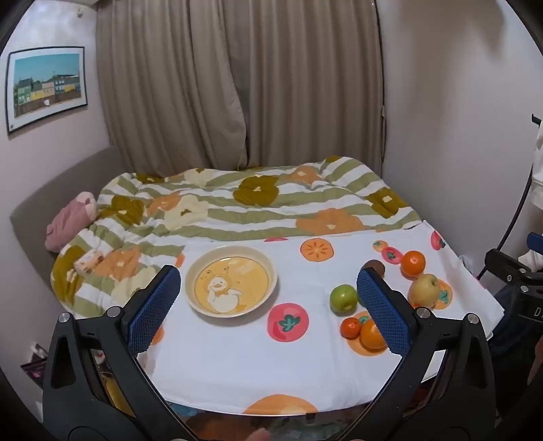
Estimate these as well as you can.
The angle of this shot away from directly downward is 55 degrees.
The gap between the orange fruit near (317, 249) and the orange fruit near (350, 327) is 17.9 cm.
